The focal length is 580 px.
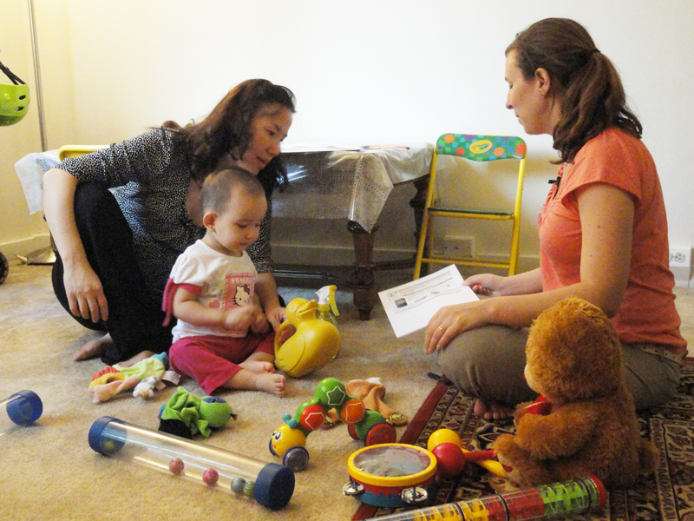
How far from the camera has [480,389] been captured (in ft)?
3.64

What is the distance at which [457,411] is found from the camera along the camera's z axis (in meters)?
1.17

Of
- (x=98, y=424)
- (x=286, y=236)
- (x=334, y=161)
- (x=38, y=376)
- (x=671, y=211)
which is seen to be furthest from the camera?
(x=286, y=236)

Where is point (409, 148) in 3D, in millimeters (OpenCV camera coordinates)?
(234, -417, 2160)

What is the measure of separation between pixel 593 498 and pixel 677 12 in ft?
6.90

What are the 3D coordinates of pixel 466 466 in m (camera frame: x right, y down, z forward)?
(0.19, 0.33, 0.94)

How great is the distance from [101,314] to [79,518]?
634 mm

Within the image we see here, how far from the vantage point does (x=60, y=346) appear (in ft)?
5.28

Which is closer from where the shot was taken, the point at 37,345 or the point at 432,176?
the point at 37,345

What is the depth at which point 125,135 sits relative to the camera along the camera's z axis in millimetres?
2984

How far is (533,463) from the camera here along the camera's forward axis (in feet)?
2.73

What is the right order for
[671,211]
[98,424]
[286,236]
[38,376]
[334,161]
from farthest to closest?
[286,236] > [671,211] > [334,161] > [38,376] > [98,424]

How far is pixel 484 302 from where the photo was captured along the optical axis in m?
1.06

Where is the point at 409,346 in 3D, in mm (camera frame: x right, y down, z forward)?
(177, 241, 1640)

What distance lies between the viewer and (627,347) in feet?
3.49

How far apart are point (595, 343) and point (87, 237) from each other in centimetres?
117

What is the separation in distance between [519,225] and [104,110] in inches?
84.8

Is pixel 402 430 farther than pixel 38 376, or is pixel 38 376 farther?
pixel 38 376

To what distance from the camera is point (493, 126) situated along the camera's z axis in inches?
97.1

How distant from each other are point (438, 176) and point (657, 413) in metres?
1.56

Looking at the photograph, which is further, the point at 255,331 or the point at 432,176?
the point at 432,176

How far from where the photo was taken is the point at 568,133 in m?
1.02

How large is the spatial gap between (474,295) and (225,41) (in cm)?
202
